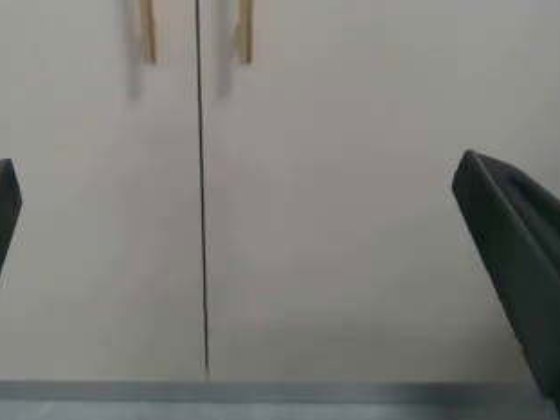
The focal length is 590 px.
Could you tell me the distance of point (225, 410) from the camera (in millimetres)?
815

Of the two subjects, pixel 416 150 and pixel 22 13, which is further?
pixel 416 150

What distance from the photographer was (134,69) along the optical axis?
49.1cm

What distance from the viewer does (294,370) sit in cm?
73.3

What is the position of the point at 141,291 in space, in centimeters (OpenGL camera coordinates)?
(-15.3, -8.9, -63.8)

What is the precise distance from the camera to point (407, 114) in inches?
21.38

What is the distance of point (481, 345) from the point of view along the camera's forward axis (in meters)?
0.732

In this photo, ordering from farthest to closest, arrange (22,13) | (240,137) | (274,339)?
1. (274,339)
2. (240,137)
3. (22,13)

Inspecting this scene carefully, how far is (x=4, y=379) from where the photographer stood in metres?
0.707

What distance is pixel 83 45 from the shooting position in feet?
1.556

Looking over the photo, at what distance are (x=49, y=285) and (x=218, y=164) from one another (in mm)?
241

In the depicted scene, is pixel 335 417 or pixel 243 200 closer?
pixel 243 200

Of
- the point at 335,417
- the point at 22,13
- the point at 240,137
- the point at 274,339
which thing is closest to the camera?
the point at 22,13

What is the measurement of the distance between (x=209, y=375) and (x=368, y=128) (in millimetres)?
372

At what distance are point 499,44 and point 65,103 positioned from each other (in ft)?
1.219

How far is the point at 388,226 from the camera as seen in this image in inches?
24.20

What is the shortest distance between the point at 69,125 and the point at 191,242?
17.4 cm

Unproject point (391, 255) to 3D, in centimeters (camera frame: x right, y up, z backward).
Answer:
(11.4, -4.7, -63.8)

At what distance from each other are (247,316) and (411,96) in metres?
0.301

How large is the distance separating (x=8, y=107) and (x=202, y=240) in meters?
0.230

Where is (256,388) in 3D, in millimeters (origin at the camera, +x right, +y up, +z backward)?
(-33, -245, -817)

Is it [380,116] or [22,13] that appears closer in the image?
[22,13]

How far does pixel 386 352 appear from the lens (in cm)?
72.7
